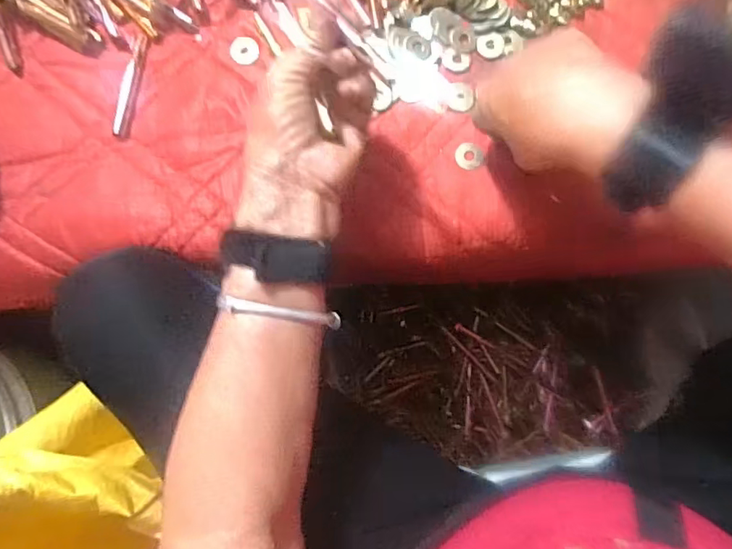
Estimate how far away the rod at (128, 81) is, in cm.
43.9
